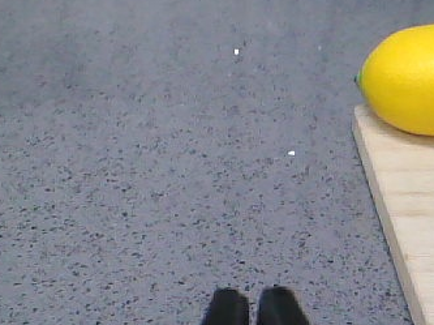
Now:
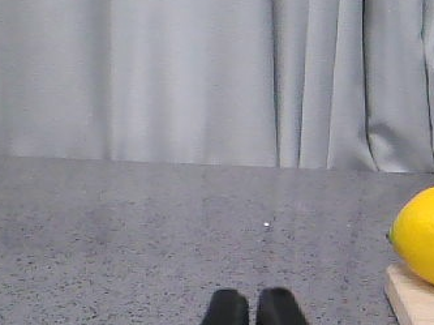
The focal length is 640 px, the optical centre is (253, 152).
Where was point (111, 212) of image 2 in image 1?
[75, 44]
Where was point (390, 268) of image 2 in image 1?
[357, 109]
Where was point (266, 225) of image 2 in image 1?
[236, 53]
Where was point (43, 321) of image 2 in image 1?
[20, 186]
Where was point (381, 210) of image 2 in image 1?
[354, 25]
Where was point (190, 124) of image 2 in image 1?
out of view
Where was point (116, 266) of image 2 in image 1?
[86, 115]
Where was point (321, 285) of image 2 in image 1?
[290, 125]
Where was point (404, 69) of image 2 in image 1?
out of view
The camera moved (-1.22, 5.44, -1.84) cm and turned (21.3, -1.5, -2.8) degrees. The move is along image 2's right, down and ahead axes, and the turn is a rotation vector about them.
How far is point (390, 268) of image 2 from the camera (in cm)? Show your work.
Match in image 1: (357, 109)
Lens distortion: small
With the camera's turn undone = (357, 109) rotated by (-21.3, 1.5, 2.8) degrees = (376, 360)
Shift in y = 360 - 268 = 92 px
Pixels from centre = 360 - 152 = 208 px
Depth = (focal length · move down - pixels from centre · move ahead) / shift = (640 · 5.44 - 208 · (-1.84)) / 92 = (3481.6 - (-382.72)) / 92 = 3864.32 / 92 = 42.0 cm
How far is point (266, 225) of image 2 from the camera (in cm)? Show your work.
Match in image 1: (236, 53)
Lens distortion: small
With the camera's turn undone = (236, 53) rotated by (-21.3, 1.5, 2.8) degrees = (252, 294)
Shift in y = 294 - 225 = 69 px
Pixels from centre = 294 - 152 = 142 px
Depth = (focal length · move down - pixels from centre · move ahead) / shift = (640 · 5.44 - 142 · (-1.84)) / 69 = (3481.6 - (-261.28)) / 69 = 3742.88 / 69 = 54.2 cm
